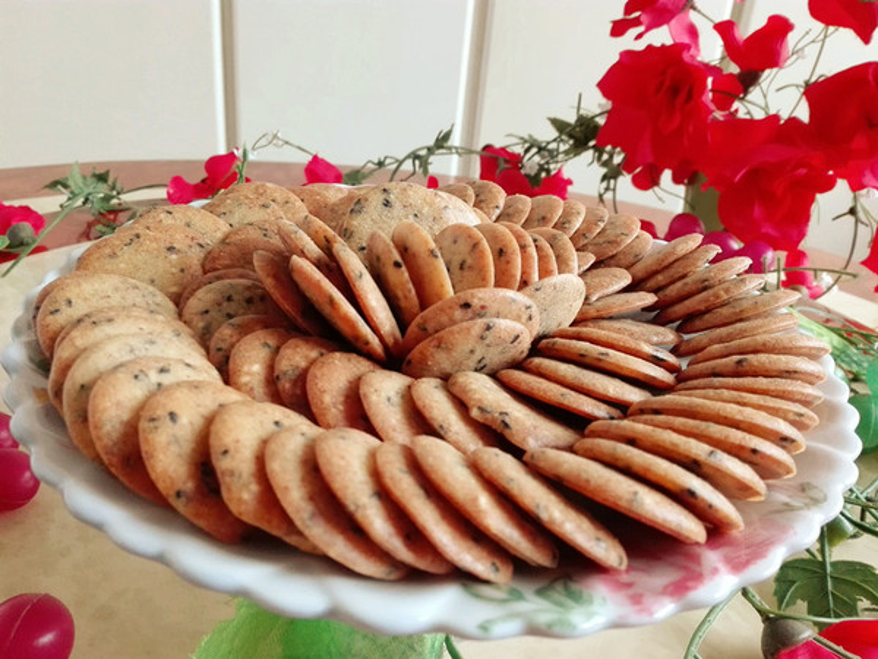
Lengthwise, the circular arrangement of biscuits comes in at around 11 inches.
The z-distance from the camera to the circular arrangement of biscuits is 17 inches.
